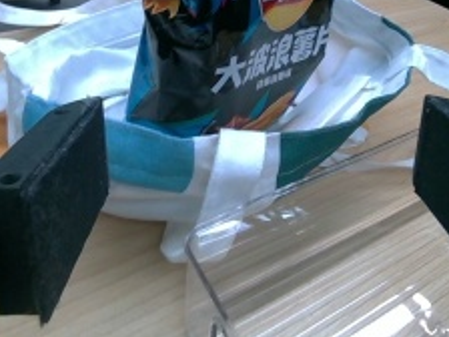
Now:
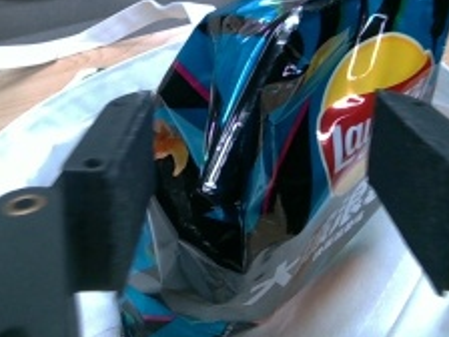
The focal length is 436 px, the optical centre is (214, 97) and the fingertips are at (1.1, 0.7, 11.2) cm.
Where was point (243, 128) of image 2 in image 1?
out of view
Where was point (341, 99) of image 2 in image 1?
out of view
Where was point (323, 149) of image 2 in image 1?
out of view
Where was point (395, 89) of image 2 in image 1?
out of view
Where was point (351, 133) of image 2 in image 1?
out of view
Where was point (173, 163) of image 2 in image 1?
[169, 12]
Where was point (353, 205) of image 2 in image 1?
[282, 55]
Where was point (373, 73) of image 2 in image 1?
out of view
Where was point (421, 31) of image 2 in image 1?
out of view
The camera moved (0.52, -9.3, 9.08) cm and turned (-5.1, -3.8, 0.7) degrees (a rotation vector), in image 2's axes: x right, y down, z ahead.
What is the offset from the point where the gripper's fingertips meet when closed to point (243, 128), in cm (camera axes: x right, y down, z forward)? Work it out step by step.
In image 1: out of view, so can't triangulate
Depth ≈ 11.3 cm
Right of the camera = (x − centre x) × depth / focal length = (243 − 214) × 11.3 / 436 = 0.8 cm
Down from the camera = (y − centre y) × depth / focal length = (128 − 97) × 11.3 / 436 = 0.8 cm
From the fingertips = (right, down, depth) − fingertips = (0.8, 0.8, 11.3) − (1.1, 0.7, 11.2) = (-0.3, 0.1, 0.1) cm
Between the fingers? yes
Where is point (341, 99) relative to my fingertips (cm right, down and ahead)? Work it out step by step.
In image 1: out of view, so can't triangulate
Depth ≈ 12.7 cm
Right of the camera = (x − centre x) × depth / focal length = (341 − 214) × 12.7 / 436 = 3.7 cm
Down from the camera = (y − centre y) × depth / focal length = (99 − 97) × 12.7 / 436 = 0.1 cm
From the fingertips = (right, down, depth) − fingertips = (3.7, 0.1, 12.7) − (1.1, 0.7, 11.2) = (2.6, -0.6, 1.5) cm
Between the fingers? no
